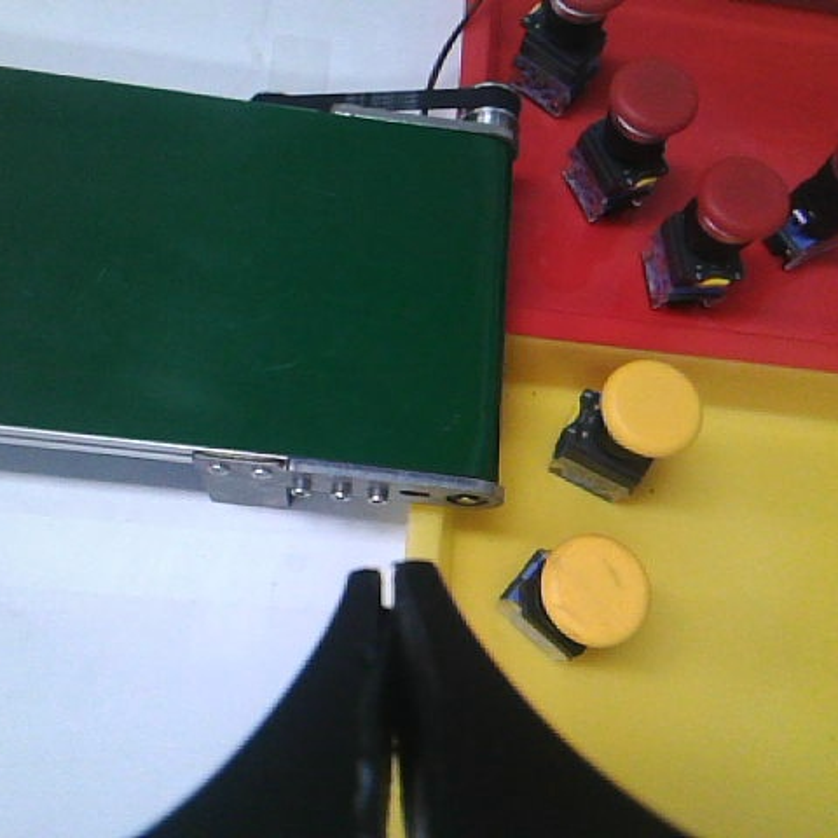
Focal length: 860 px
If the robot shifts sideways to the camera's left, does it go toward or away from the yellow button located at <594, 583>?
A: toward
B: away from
B
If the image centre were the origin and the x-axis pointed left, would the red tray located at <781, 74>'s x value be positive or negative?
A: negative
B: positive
A
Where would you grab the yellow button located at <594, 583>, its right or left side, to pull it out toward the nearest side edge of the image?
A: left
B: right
B
